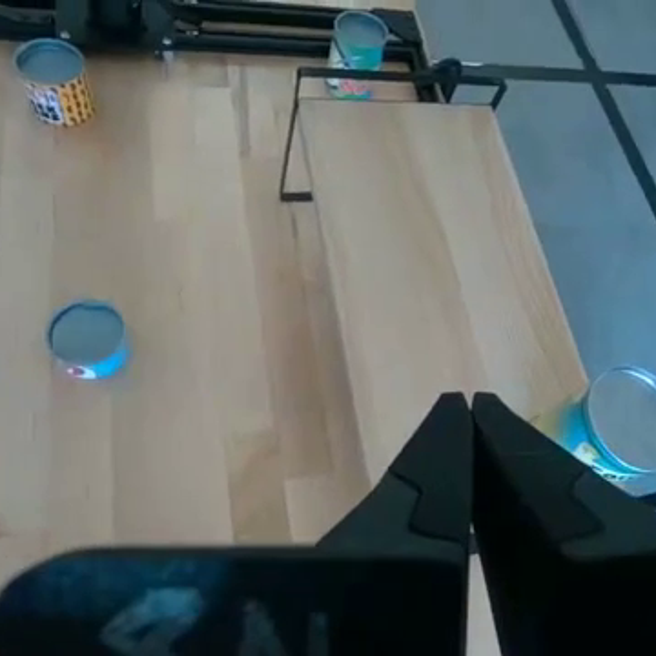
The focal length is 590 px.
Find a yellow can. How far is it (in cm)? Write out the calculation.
Position in the image: (48, 61)
Edge pixels: (28, 89), (84, 75)
Span in the image = sqrt((84 - 28)^2 + (89 - 75)^2) = 58 px
Actual span ≈ 5.6 cm
Distance from the camera = focal length * actual span / span in the image = 590 * 5.6 / 58 = 57.0 cm
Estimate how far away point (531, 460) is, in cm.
7.7
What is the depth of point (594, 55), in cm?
241.7
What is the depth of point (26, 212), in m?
0.578
